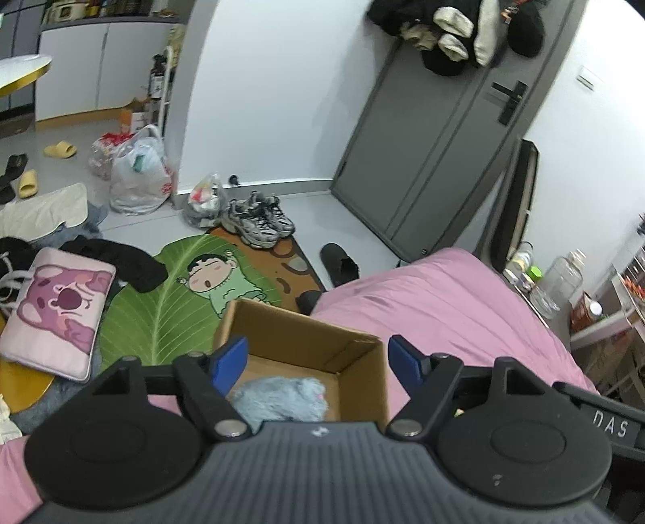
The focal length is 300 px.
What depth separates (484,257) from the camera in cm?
80.2

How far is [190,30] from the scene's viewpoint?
2.550ft

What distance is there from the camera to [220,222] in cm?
116.9

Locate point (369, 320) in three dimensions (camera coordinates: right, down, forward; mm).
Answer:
(77, 76, 439)

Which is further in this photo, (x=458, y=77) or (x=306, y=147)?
(x=306, y=147)

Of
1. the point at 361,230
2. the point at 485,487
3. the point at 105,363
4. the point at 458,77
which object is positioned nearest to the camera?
the point at 485,487

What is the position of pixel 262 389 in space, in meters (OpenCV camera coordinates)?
(-0.049, 0.106, 0.249)

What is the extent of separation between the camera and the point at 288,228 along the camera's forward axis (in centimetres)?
121.4

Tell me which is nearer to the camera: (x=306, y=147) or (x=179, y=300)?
(x=179, y=300)

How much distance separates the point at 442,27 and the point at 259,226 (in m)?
1.077

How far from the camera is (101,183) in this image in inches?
42.72

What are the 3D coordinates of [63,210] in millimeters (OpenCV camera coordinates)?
(-1045, -241, 881)

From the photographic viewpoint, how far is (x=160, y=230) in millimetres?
1048

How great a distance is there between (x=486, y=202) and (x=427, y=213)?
30.3 cm

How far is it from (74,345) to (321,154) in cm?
140.0

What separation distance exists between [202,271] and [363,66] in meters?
1.183

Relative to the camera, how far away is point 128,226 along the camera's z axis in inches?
39.28

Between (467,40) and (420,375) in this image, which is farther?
(467,40)

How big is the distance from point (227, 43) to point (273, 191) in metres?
0.792

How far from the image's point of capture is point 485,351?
470 mm

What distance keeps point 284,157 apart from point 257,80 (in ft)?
1.461

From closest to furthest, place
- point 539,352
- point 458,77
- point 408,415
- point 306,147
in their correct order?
point 408,415, point 539,352, point 458,77, point 306,147

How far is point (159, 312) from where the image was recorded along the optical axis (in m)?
0.805
